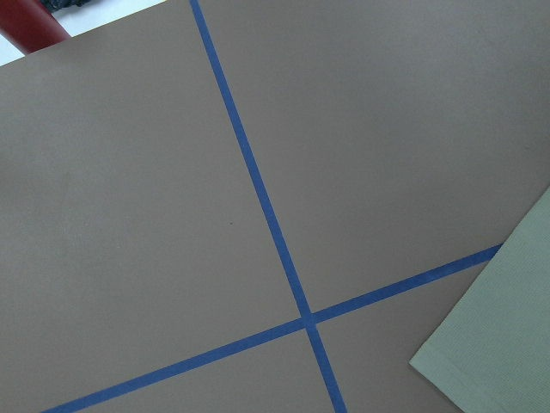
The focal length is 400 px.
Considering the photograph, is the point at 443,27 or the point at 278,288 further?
the point at 443,27

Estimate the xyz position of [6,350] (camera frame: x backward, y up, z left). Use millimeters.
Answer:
(-391, -139, 265)

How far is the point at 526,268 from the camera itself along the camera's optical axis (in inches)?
14.16

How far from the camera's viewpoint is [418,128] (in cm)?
40.3

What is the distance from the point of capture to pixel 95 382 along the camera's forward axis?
37.5cm

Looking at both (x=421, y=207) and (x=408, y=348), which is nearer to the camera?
(x=408, y=348)

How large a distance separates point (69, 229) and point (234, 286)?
0.609 feet

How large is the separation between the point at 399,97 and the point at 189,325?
0.31 m

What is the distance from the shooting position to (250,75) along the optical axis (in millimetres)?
437

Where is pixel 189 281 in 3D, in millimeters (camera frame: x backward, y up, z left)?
(-389, -71, 84)

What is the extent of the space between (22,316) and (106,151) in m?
0.19

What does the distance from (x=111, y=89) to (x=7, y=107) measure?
126 mm

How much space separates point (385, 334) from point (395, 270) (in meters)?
0.06

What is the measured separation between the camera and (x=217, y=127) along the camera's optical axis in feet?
1.40

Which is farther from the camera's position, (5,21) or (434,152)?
(5,21)

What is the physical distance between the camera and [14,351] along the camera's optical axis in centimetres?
39.0

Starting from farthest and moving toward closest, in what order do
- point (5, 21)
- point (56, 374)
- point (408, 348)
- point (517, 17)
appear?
1. point (5, 21)
2. point (517, 17)
3. point (56, 374)
4. point (408, 348)

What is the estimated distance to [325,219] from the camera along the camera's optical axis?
1.279ft

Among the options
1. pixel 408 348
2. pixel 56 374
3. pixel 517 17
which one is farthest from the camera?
pixel 517 17

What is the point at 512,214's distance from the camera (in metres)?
0.37

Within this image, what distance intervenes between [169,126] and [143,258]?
5.66 inches

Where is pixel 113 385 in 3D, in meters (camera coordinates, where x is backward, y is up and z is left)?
(-0.373, -0.165, 0.152)

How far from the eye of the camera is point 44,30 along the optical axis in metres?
0.51
